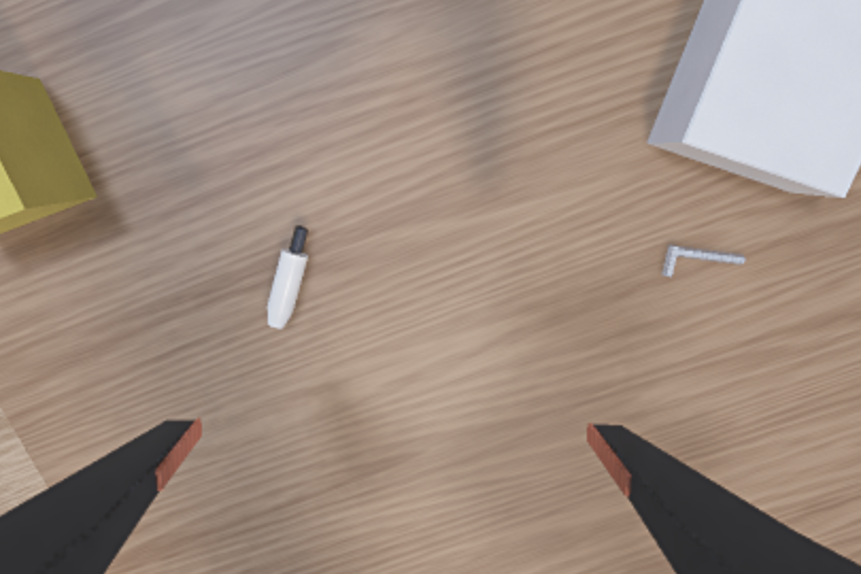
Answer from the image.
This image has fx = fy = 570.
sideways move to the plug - 4 cm left
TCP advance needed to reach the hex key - 10 cm
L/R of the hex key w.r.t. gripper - right
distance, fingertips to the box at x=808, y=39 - 19 cm
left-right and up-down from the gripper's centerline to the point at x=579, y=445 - 8 cm right / 6 cm down
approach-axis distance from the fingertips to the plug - 9 cm
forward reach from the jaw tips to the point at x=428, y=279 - 10 cm
